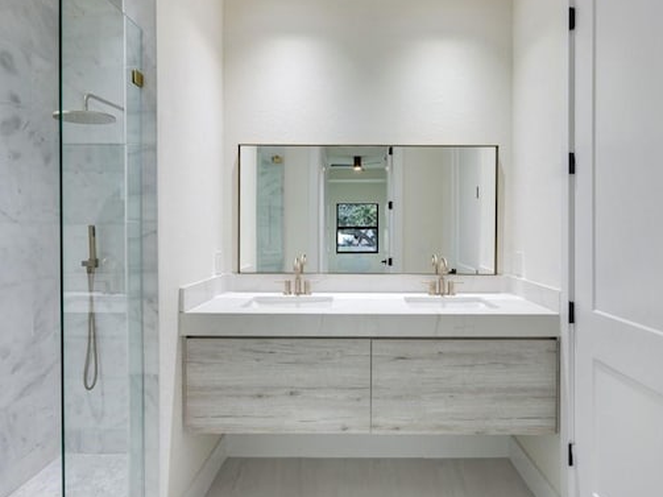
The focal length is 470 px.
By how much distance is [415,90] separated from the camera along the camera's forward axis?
8.30 ft

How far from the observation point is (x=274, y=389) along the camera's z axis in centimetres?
192

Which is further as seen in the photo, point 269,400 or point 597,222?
point 269,400

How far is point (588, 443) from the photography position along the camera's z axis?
5.33 ft

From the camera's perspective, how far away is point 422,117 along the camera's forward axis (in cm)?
255

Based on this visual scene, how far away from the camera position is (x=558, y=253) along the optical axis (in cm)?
184

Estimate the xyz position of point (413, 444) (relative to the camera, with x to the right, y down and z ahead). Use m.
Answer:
(0.44, 1.06, 2.53)

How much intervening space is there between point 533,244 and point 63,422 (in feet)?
6.31

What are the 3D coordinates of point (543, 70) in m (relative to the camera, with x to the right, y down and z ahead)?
(0.94, -0.79, 2.02)

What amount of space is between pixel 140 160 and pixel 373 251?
1352mm

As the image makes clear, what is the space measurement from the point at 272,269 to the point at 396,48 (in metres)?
1.39

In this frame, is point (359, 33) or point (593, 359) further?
point (359, 33)

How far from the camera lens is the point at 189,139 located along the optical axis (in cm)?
205

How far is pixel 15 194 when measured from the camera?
2.13 meters

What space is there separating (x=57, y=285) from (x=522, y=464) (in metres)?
2.38

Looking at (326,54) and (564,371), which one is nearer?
(564,371)

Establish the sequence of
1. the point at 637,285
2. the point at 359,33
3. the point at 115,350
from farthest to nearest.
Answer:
the point at 359,33 > the point at 115,350 > the point at 637,285

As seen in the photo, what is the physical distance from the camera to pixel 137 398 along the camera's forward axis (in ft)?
5.57

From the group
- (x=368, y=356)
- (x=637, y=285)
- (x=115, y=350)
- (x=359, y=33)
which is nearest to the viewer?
(x=637, y=285)

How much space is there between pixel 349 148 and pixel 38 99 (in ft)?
4.84

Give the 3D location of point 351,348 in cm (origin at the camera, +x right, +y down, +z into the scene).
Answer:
(8, 41, 191)

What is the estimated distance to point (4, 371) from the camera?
209 cm

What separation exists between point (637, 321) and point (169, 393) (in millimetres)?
1627
